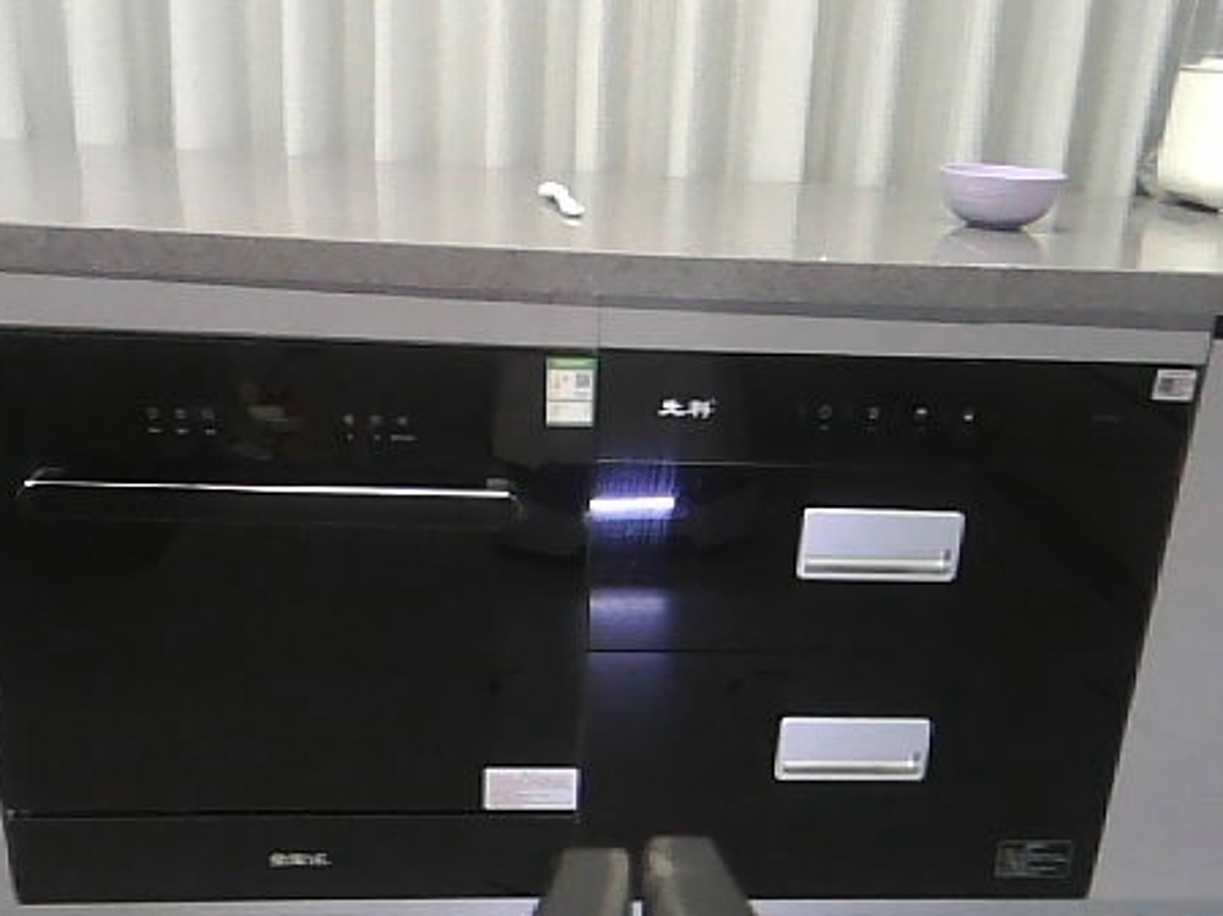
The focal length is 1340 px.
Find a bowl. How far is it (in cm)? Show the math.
Position in the image: (1004, 197)
Endpoints: (944, 195), (1055, 195)
Size in pixels = 1055 - 944 = 111 px
Real size ≈ 11.2 cm
Depth = focal length * real size / size in pixels = 1340 * 11.2 / 111 = 135.2 cm
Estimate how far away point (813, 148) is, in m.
1.789
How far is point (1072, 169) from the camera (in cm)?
184.3
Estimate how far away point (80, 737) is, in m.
1.334
